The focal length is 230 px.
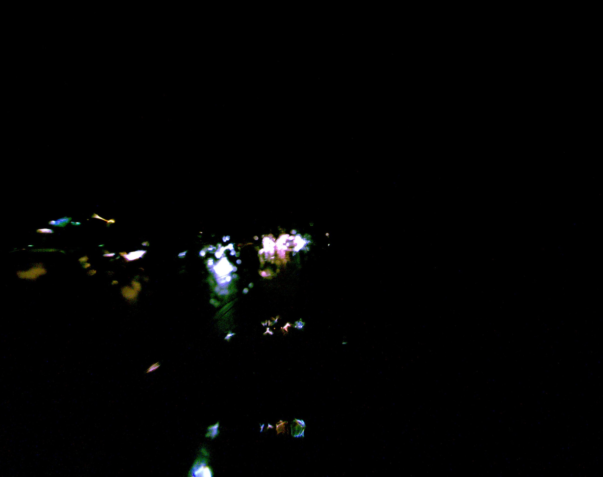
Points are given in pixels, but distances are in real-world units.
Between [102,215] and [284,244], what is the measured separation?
1446 inches

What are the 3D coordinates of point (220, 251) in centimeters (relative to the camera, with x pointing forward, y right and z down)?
(2068, -782, 129)

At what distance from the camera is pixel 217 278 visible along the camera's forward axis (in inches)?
359

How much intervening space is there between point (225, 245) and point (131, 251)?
10.5 m

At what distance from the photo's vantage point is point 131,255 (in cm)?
1058

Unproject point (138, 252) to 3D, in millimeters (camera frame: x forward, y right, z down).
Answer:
(10649, -7889, 713)

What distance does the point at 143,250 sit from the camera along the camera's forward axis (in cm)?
1103

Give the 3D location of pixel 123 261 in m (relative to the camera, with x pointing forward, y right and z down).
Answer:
(10.42, -8.41, 1.11)

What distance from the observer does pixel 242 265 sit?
1402 cm

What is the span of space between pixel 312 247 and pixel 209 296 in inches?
1363

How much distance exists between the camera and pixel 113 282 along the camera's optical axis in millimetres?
10219

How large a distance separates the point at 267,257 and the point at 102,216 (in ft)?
133

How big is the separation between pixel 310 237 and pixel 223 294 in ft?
113

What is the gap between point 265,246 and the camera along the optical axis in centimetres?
4293

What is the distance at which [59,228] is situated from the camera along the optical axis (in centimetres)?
2524

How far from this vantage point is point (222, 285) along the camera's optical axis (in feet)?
25.3

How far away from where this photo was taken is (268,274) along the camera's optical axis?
10188mm

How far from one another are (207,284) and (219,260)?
30.4 feet
